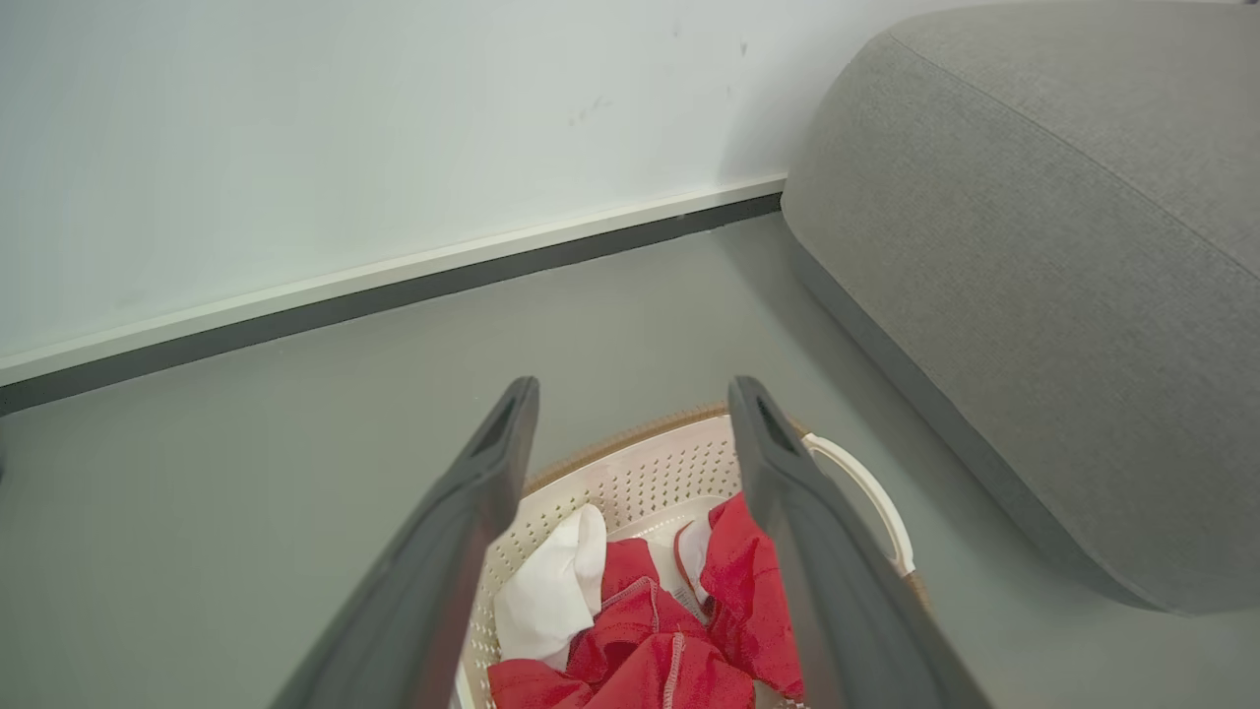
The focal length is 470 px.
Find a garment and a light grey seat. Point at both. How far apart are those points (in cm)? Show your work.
Garment: at (548, 594), depth ≈ 34.5 cm
Light grey seat: at (1021, 198), depth ≈ 34.3 cm
Offset in the image plane ≈ 46.4 cm
Depth offset = 34.5 - 34.3 = 0.2 cm
Straight-line distance = √(offset in the image plane² + depth offset²) = √(46.4² + 0.2²) = 46.4 cm
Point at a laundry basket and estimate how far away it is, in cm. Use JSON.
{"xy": [658, 474], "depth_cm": 40.8}
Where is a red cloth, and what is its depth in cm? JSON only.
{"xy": [750, 623], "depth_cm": 31.1}
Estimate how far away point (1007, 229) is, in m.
0.353
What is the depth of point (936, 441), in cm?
53.1
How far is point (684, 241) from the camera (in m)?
0.692
